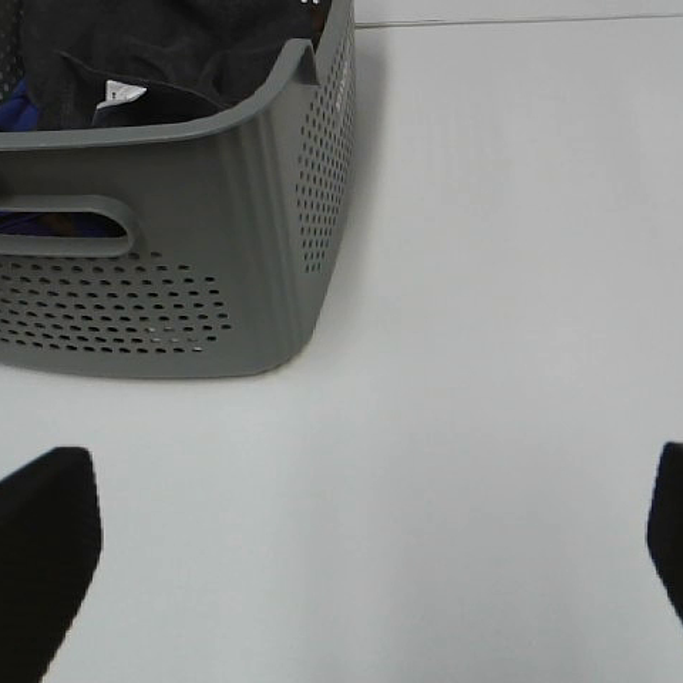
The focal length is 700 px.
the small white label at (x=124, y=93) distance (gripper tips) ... 15.1 inches.
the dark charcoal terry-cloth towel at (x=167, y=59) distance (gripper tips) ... 17.3 inches.
